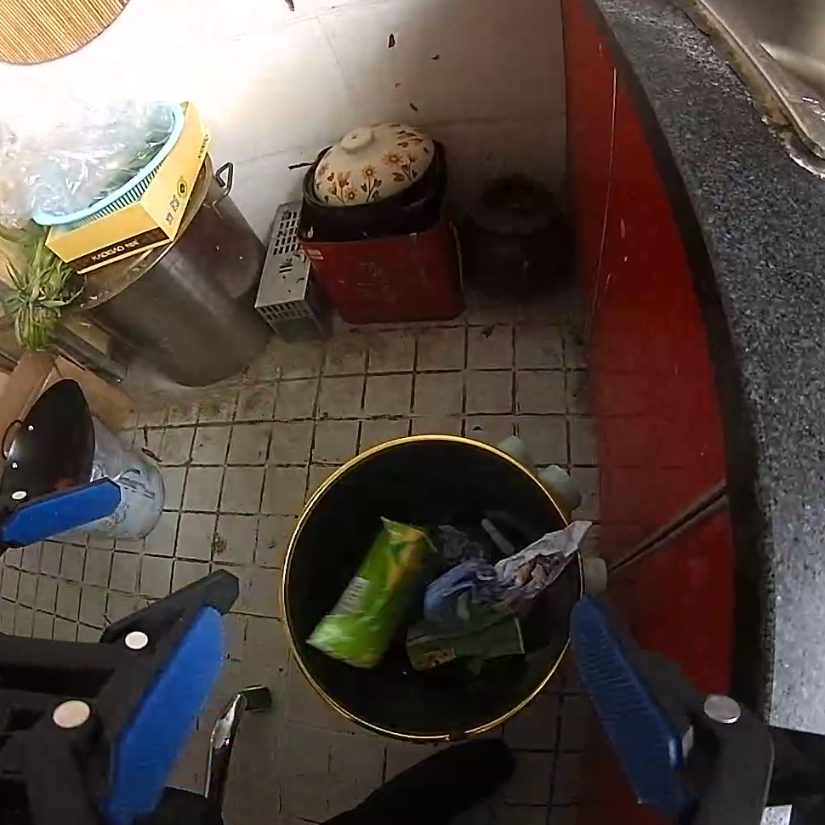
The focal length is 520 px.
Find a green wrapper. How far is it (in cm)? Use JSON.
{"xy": [355, 633], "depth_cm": 42.1}
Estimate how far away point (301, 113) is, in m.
0.826
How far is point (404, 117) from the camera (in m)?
0.828
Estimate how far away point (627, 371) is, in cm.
50.8
